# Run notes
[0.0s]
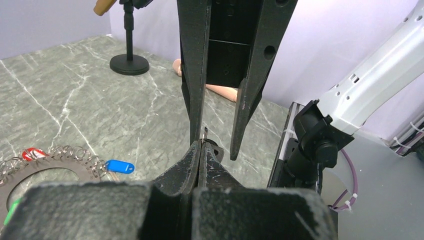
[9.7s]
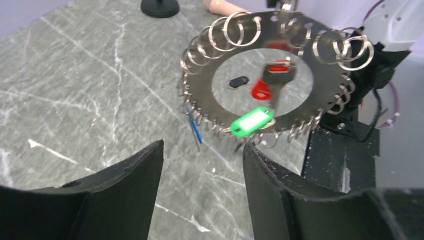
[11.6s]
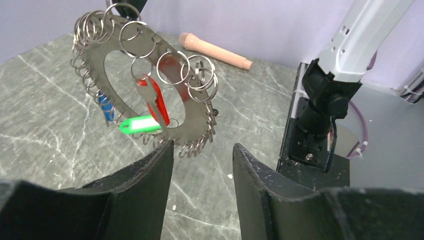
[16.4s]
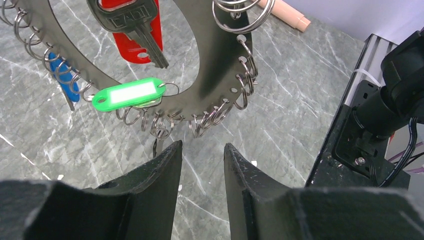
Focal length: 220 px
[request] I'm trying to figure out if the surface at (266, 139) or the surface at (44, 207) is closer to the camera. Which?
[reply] surface at (44, 207)
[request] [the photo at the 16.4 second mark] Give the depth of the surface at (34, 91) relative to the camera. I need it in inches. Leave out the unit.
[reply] 12.2
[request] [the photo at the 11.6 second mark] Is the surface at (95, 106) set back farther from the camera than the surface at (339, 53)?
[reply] yes
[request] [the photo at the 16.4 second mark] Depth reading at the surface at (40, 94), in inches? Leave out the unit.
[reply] 12.2
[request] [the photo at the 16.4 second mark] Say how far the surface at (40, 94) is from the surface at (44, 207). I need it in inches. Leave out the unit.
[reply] 14.1
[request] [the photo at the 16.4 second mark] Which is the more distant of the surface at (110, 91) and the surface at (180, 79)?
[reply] surface at (180, 79)
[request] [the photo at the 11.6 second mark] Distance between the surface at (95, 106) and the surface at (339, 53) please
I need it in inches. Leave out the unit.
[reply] 18.5
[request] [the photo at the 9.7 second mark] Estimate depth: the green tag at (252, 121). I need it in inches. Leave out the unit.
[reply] 7.5
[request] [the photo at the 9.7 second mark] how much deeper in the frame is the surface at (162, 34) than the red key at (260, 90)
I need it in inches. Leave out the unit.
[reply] 14.9
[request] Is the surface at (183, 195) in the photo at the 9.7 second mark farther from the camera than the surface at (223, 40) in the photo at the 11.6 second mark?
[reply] no
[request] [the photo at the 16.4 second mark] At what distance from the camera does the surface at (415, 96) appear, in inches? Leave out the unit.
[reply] 10.0
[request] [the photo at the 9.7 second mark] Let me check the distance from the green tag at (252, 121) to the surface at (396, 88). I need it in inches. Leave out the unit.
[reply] 20.2
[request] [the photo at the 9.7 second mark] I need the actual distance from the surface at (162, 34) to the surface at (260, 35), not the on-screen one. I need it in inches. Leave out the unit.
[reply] 18.5
